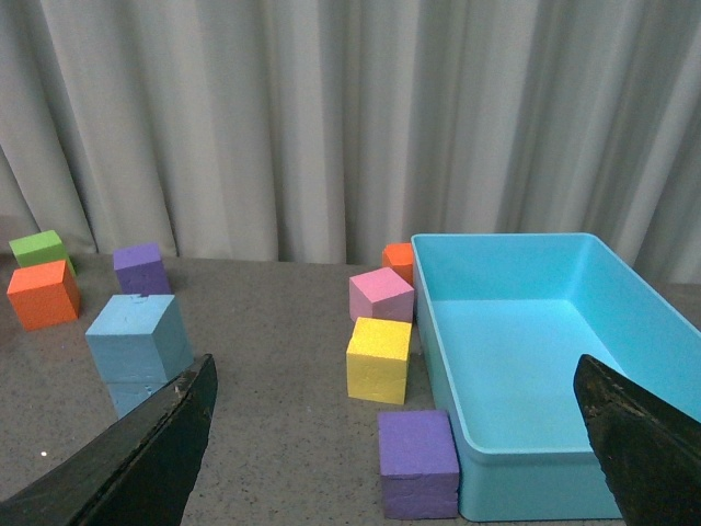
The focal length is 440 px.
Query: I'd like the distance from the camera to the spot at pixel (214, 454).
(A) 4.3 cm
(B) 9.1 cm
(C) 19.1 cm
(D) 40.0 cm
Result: (D) 40.0 cm
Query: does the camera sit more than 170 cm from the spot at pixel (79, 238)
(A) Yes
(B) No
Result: (B) No
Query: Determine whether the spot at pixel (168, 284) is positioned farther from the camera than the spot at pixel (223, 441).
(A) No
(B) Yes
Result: (B) Yes
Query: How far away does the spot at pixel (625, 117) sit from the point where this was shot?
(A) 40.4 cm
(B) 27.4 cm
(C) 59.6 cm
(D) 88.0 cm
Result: (C) 59.6 cm
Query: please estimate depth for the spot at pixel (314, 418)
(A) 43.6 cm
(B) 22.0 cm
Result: (A) 43.6 cm
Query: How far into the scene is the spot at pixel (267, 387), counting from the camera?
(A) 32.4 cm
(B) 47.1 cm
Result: (B) 47.1 cm
